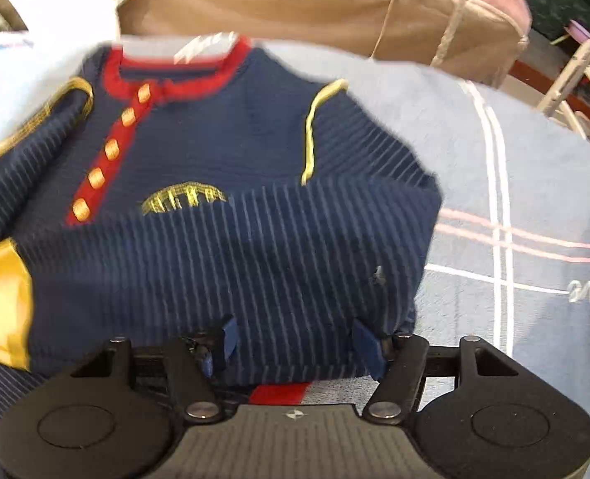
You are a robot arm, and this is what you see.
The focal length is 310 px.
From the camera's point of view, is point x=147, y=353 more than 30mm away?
yes
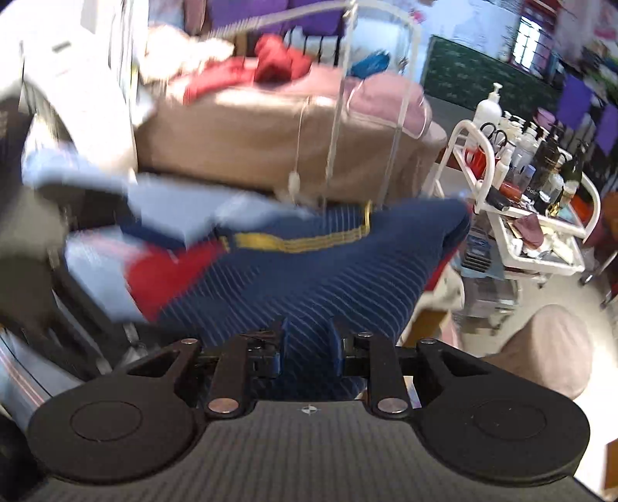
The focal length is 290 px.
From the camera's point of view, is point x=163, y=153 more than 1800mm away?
no
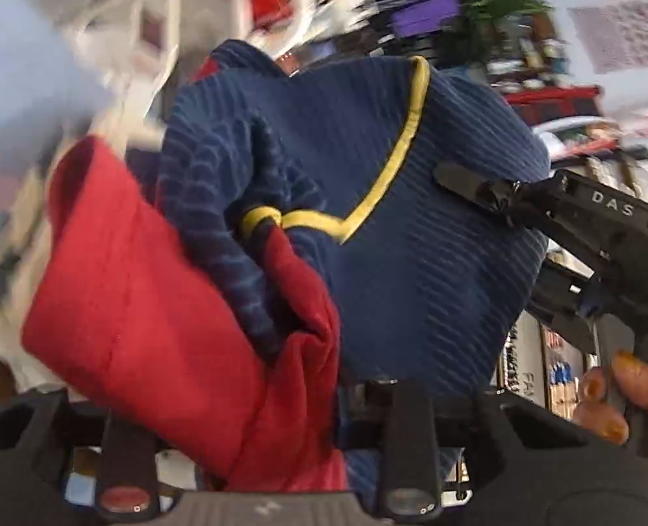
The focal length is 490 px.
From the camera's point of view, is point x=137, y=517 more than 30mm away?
yes
